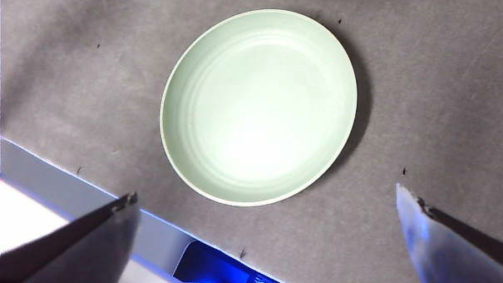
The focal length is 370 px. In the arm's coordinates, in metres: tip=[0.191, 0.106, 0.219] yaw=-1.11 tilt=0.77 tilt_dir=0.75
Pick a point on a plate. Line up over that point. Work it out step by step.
Plate: at (259, 102)
Spot straight below the gripper: (335, 244)
Error right in the picture ≈ -0.067 m
Error up in the picture ≈ 0.136 m
Picture right, in the arm's axes = (cos(yaw), sin(yaw)) = (cos(-1.11), sin(-1.11)) = (0.445, -0.896)
Picture up, in the arm's axes = (-sin(yaw), cos(yaw)) = (0.896, 0.445)
Move = error right × picture right + error up × picture up = -0.067 × (0.445, -0.896) + 0.136 × (0.896, 0.445) = (0.092, 0.121) m
New position = tip + move = (0.191, 0.106) + (0.092, 0.121) = (0.283, 0.227) m
Length of the move = √(0.092² + 0.121²) = 0.152 m
Lined up already (within 0.02 m)? 0.152 ≥ 0.02, so no
